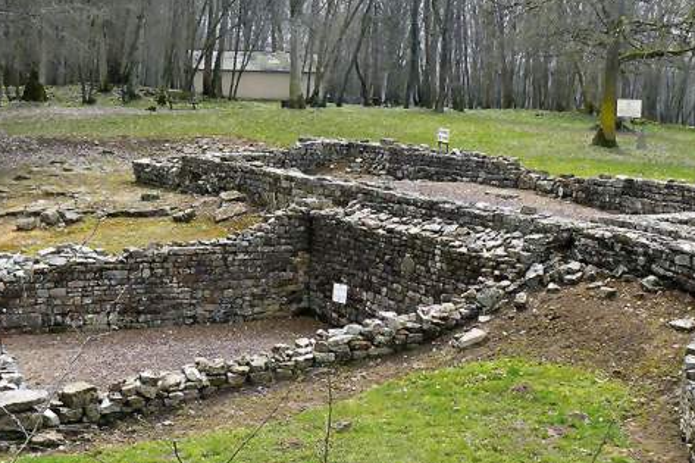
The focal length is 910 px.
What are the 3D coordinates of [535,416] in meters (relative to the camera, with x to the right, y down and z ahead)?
(1.99, 1.96, 9.72)

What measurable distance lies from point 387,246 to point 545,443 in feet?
26.6

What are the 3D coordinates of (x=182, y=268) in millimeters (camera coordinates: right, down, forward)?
(-3118, 696, 17148)

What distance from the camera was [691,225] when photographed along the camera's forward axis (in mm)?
16442

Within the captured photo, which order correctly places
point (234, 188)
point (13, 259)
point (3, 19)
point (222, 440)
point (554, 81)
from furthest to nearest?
point (554, 81) > point (3, 19) > point (234, 188) > point (13, 259) > point (222, 440)

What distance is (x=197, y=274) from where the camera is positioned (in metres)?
17.3

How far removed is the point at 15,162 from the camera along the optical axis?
27.6 m

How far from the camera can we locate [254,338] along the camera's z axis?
16557 mm

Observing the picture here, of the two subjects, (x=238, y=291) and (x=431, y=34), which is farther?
(x=431, y=34)

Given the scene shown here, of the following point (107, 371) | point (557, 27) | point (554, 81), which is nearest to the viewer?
point (107, 371)

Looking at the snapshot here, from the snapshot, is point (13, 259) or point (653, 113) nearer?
point (13, 259)

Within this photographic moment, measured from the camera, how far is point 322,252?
18.4 metres

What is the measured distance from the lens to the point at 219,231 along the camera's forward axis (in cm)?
1971

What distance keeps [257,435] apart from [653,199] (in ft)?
43.6

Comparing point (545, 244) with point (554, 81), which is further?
point (554, 81)

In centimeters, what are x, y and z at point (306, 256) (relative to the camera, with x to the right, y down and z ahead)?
(-85, 51, 1871)

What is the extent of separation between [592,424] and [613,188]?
12.2 m

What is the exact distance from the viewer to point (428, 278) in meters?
15.8

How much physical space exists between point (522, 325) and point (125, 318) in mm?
7619

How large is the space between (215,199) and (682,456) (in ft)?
50.0

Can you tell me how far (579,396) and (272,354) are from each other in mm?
4266

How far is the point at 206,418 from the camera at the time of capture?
433 inches

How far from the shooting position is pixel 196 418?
36.2ft
